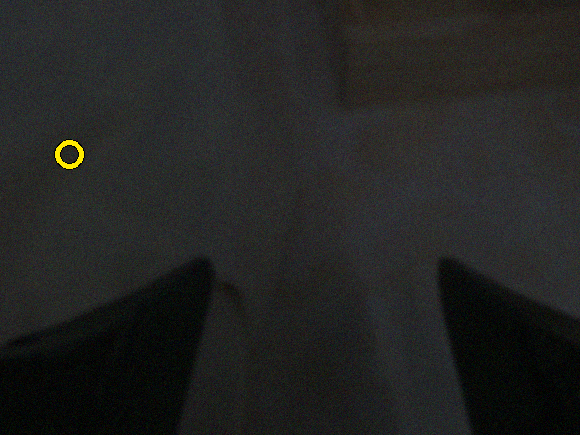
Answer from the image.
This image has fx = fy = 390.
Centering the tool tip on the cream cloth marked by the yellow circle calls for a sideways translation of 5in left.
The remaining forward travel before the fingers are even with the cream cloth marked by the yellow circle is 3in.
